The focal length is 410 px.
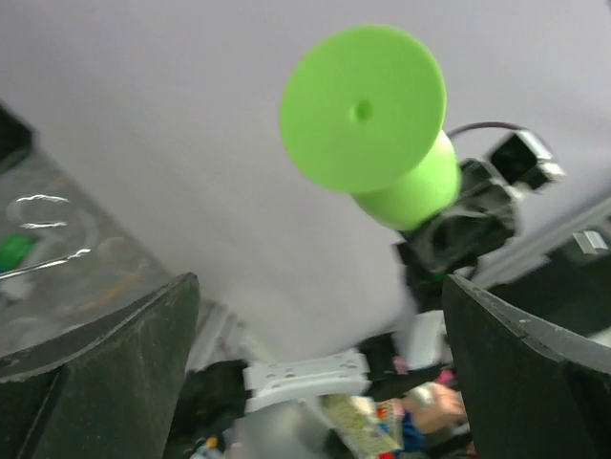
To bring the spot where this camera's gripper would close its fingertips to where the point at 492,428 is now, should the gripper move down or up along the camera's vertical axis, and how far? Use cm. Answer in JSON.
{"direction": "down", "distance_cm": 3.1}

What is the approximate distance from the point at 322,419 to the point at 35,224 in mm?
734

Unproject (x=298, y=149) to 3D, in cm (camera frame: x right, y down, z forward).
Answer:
(-0.3, -3.6, 18.7)

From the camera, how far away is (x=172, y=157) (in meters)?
0.823

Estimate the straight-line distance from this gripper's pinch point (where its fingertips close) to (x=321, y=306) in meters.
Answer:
0.787

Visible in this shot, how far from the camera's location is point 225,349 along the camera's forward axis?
2.870ft

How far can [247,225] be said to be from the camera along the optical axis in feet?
2.828

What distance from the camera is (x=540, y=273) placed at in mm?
945

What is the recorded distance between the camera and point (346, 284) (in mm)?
893

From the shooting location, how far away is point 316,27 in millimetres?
704

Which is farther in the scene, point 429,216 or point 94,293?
point 94,293

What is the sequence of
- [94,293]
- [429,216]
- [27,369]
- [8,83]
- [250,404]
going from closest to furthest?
[27,369] → [429,216] → [250,404] → [94,293] → [8,83]

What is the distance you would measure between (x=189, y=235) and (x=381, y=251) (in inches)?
15.95

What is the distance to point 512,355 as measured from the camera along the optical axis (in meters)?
0.090

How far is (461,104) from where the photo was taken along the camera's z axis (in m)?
0.724

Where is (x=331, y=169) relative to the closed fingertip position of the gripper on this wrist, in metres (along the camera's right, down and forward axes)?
(0.006, -0.045, 0.034)

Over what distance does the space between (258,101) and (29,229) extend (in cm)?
43.0

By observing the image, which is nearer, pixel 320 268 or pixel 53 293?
pixel 53 293

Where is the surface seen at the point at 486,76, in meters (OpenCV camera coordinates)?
(0.317, -0.268, 0.701)

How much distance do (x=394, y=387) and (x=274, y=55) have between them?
0.599 meters

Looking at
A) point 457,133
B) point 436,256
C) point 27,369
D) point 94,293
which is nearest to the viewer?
point 27,369

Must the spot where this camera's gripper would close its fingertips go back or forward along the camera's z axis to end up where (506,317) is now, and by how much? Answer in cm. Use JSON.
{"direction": "back", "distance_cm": 5.1}

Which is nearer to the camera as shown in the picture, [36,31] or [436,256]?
[436,256]

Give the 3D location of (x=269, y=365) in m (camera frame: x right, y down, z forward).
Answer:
(-0.054, 0.211, 0.641)

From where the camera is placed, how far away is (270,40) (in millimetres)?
721

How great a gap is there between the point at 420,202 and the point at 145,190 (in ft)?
2.328

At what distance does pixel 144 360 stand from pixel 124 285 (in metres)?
0.713
